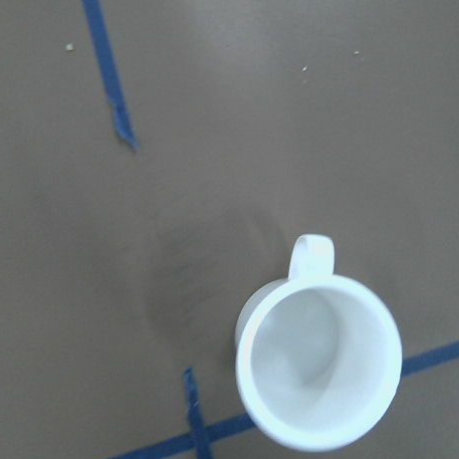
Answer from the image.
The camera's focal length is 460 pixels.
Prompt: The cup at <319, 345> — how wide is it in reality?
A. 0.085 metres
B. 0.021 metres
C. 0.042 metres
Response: A. 0.085 metres

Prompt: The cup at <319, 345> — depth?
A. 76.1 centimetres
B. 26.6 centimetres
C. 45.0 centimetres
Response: B. 26.6 centimetres

